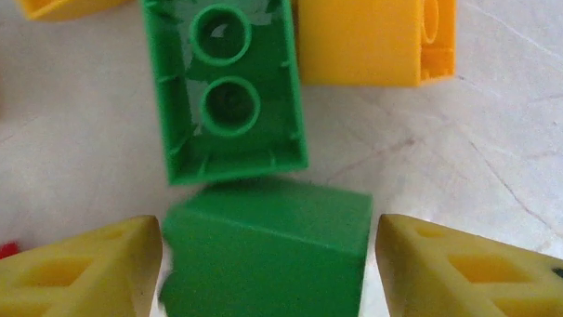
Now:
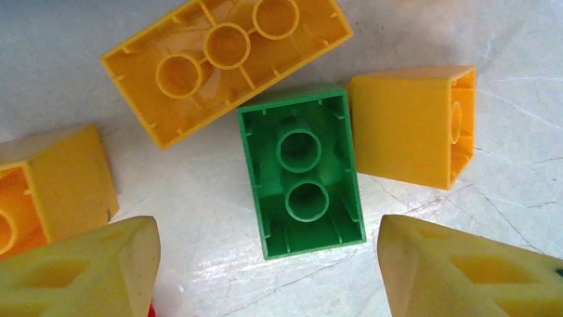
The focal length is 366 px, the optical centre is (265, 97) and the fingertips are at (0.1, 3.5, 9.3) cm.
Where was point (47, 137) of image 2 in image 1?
out of view
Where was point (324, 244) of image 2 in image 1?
[251, 167]
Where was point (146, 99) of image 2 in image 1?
out of view
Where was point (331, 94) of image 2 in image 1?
out of view
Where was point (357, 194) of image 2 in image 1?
[296, 98]
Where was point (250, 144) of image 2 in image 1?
[154, 19]
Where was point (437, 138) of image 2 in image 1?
[402, 15]
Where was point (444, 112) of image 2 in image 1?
out of view
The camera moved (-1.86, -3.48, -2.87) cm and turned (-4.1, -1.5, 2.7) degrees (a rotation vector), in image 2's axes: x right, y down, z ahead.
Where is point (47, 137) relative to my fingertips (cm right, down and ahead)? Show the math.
Same point in image 1: out of view, so can't triangulate
Depth ≈ 11.2 cm
Right of the camera = (x - centre x) · depth / focal length = (47 - 265) · 11.2 / 366 = -6.7 cm
Down from the camera = (y - centre y) · depth / focal length = (137 - 97) · 11.2 / 366 = 1.2 cm
From the fingertips = (right, down, depth) - fingertips = (-6.7, 1.2, 11.2) - (0.1, 3.5, 9.3) = (-6.8, -2.3, 1.9) cm
Between the fingers? no
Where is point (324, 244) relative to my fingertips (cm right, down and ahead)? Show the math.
Same point in image 1: (251, 167)
Lens distortion: small
With the camera's turn undone = (251, 167) rotated by (4.1, 1.5, -2.7) degrees = (263, 140)
Shift in y = 140 - 244 = -104 px
Pixels from centre = 140 - 97 = 43 px
Depth = (focal length · move down - pixels from centre · move ahead) / shift = (366 · (-3.48) - 43 · (-2.87)) / (-104) = (-1273.68 - (-123.41)) / (-104) = -1150.27 / (-104) = 11.1 cm
Right of the camera = (x - centre x) · depth / focal length = (324 - 265) · 11.1 / 366 = 1.8 cm
Down from the camera = (y - centre y) · depth / focal length = (244 - 97) · 11.1 / 366 = 4.5 cm
From the fingertips = (right, down, depth) - fingertips = (1.8, 4.5, 11.1) - (0.1, 3.5, 9.3) = (1.7, 1.0, 1.8) cm
Between the fingers? maybe
